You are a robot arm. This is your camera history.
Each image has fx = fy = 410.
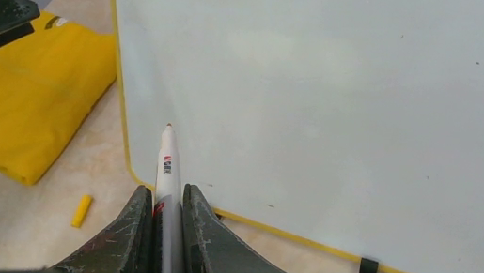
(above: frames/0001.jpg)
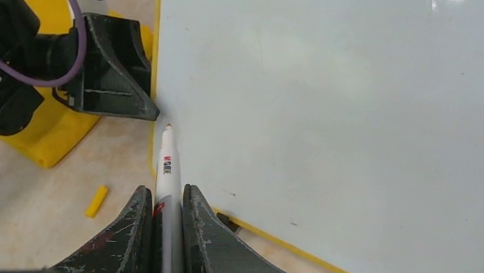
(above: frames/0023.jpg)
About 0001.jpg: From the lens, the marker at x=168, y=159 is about 7 in away.
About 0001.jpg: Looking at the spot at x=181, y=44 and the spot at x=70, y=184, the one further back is the spot at x=70, y=184.
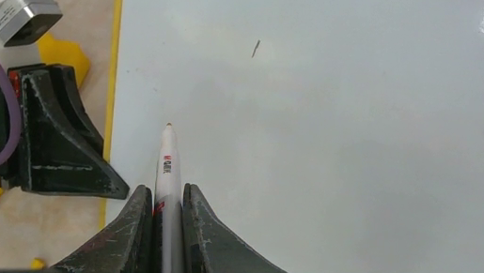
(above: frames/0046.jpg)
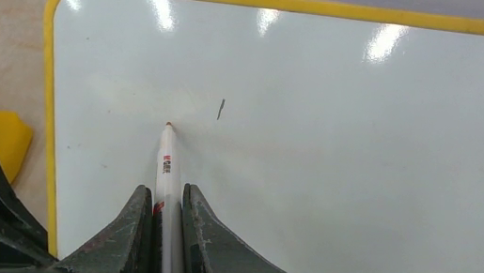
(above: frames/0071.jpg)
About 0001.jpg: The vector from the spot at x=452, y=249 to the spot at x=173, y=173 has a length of 9 in.
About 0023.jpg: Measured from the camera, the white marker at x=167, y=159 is 7 in away.
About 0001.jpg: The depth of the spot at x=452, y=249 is 12 in.
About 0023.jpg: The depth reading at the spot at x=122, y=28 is 17 in.
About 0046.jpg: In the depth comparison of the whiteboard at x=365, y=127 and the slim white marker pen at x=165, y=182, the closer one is the slim white marker pen.
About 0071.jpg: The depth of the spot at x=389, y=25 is 7 in.
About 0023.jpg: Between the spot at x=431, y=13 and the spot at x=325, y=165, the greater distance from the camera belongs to the spot at x=325, y=165.
